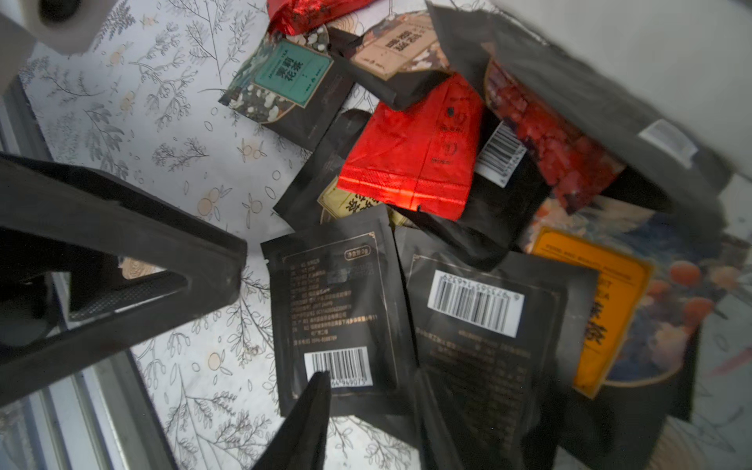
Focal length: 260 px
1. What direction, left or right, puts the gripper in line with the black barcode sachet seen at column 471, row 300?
Right.
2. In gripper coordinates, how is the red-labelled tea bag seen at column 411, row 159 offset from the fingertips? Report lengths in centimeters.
1.5 centimetres to the right, 6.5 centimetres up, 4.8 centimetres forward.
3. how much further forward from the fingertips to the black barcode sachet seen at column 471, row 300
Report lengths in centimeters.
2.5 centimetres.
